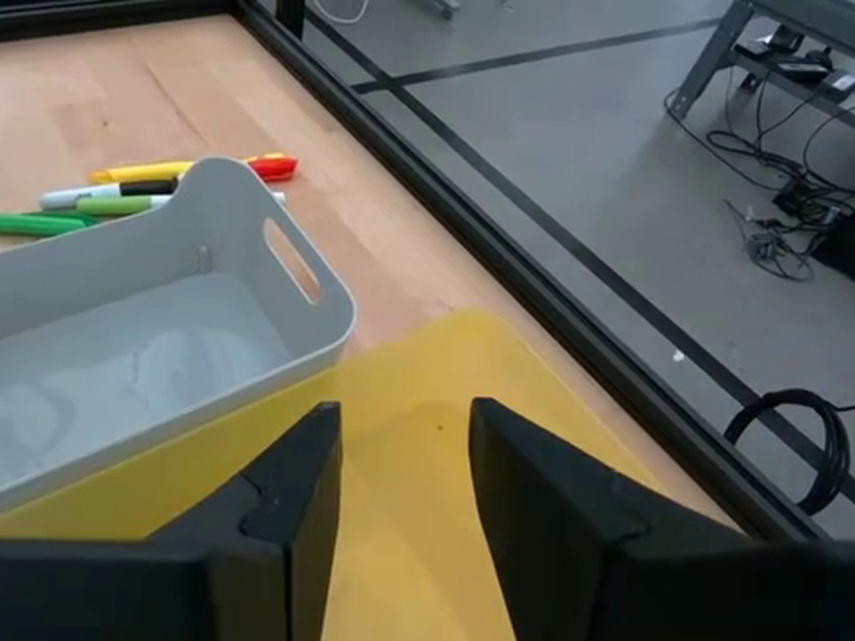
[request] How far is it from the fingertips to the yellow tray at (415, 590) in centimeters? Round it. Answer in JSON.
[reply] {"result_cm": 18}
